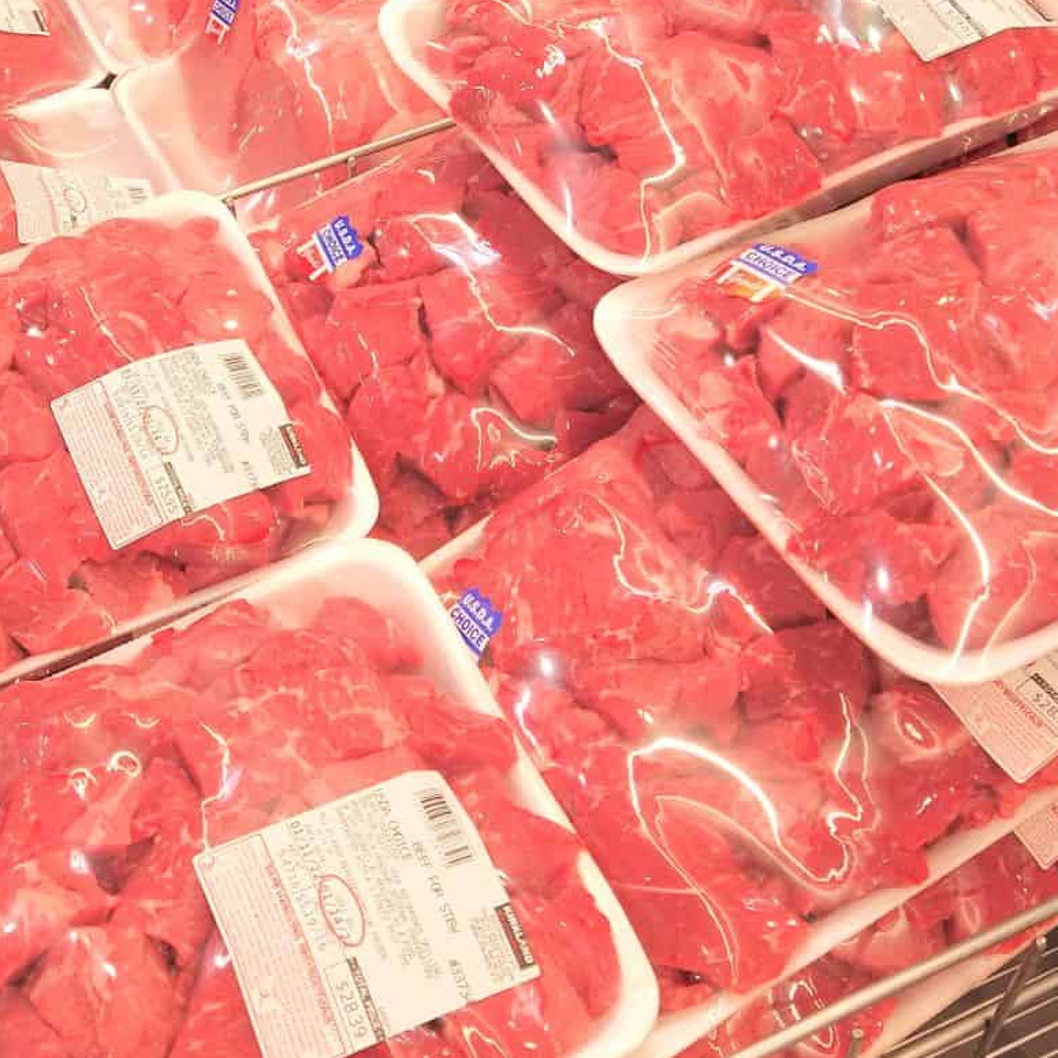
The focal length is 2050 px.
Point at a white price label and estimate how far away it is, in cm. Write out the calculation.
Location: (361, 921)
Edges: (234, 965), (496, 874)
Size in pixels = √((496 - 234)² + (965 - 874)²) = 277 px
True size ≈ 7.2 cm
Distance = focal length · true size / size in pixels = 2050 · 7.2 / 277 = 53.3 cm
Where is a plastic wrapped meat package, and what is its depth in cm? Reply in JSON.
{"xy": [740, 58], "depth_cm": 69.1}
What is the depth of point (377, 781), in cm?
56.0
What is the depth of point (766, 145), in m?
0.68
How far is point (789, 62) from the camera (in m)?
0.69
